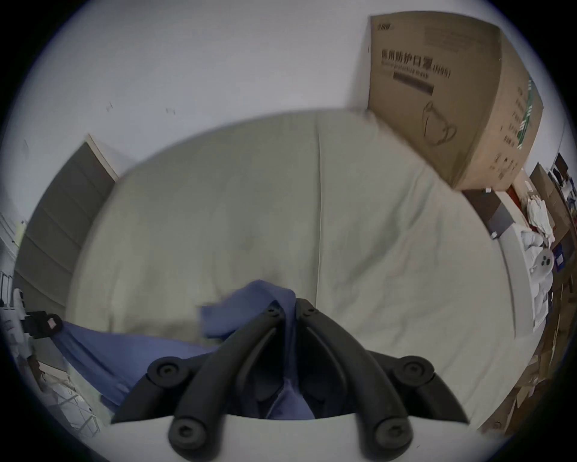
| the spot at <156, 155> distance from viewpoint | 687 millimeters |
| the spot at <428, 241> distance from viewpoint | 259 millimeters |
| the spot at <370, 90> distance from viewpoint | 558 millimeters |
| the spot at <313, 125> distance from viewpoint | 543 millimeters |
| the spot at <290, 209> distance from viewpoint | 337 millimeters |
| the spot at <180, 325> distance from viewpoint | 236 millimeters |
